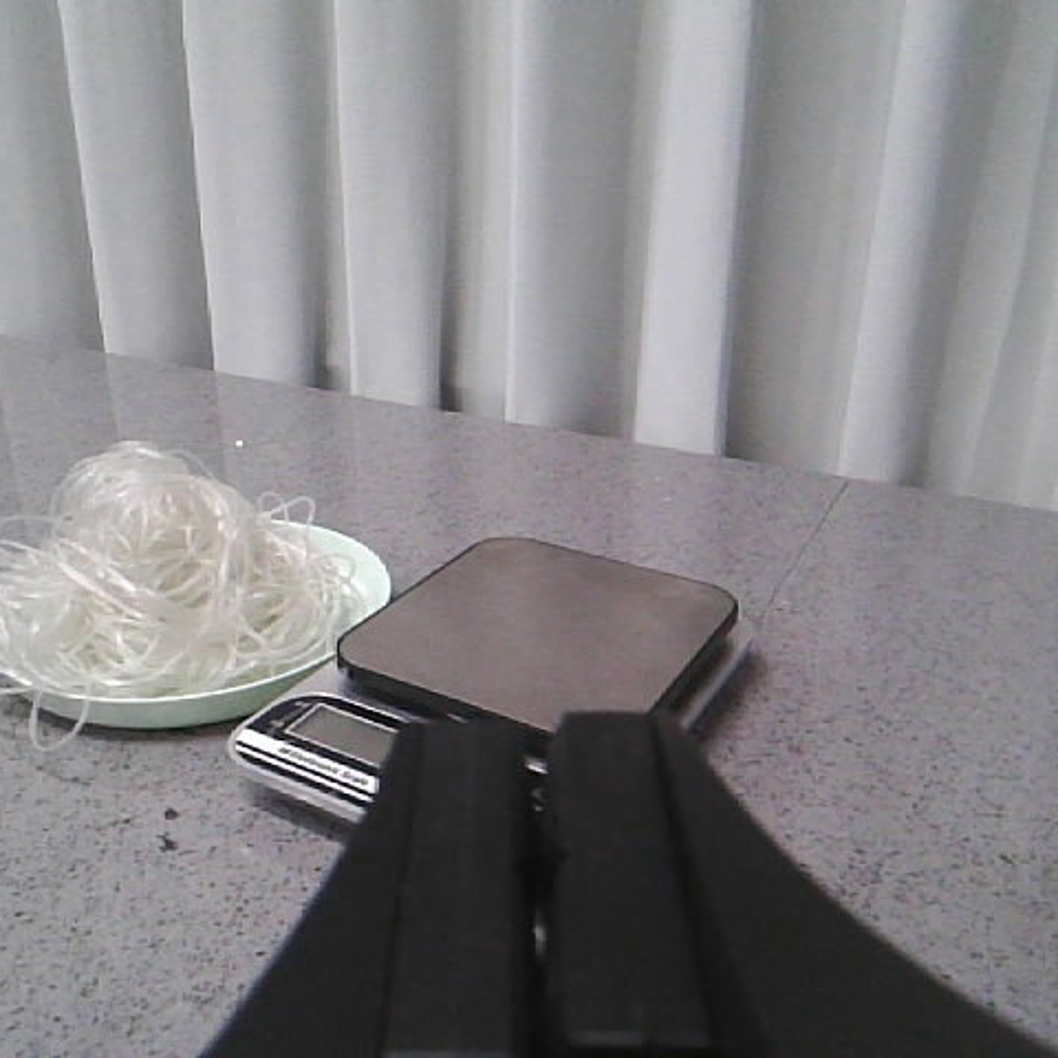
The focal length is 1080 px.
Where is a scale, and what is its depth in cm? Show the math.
Location: (530, 633)
Opposite edges: (237, 730), (733, 597)
Span in pixels = sqrt((733 - 237)**2 + (730 - 597)**2) = 514 px
True span ~ 22.3 cm
Distance from the camera = focal length * true span / span in pixels = 1080 * 22.3 / 514 = 46.9 cm
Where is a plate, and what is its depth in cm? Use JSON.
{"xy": [181, 710], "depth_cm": 44.4}
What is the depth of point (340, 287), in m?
0.931
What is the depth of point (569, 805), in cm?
9.3
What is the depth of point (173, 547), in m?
0.476
